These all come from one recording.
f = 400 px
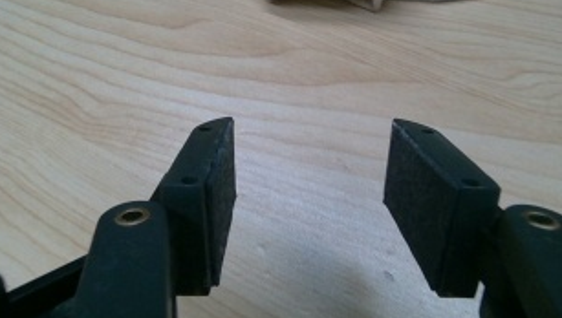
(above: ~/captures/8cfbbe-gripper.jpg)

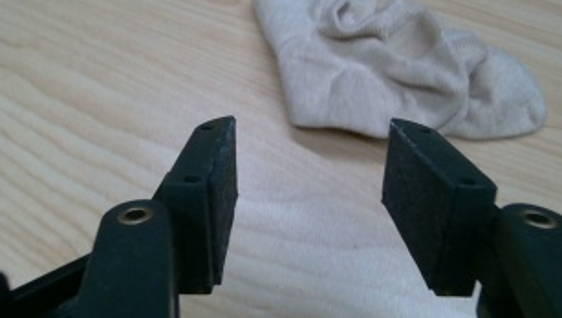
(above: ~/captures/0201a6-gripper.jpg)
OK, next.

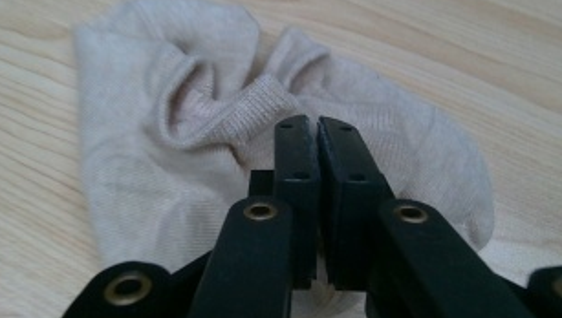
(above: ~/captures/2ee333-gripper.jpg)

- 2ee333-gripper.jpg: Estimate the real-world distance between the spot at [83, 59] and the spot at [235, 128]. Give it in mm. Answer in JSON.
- {"value_mm": 65}
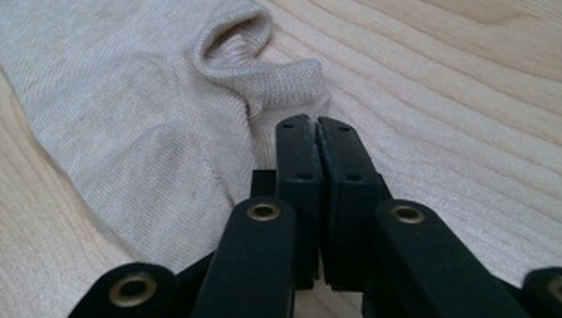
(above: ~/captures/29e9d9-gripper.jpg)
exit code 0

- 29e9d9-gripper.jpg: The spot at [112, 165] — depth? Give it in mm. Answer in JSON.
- {"value_mm": 97}
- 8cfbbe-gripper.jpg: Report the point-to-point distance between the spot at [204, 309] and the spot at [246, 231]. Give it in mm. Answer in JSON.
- {"value_mm": 28}
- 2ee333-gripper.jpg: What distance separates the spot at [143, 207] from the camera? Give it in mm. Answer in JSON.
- {"value_mm": 95}
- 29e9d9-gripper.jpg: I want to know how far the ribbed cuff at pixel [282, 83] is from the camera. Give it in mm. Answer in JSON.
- {"value_mm": 103}
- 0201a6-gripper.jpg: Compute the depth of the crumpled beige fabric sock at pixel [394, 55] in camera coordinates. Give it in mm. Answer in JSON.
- {"value_mm": 179}
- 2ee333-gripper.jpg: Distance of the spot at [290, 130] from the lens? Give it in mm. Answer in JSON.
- {"value_mm": 95}
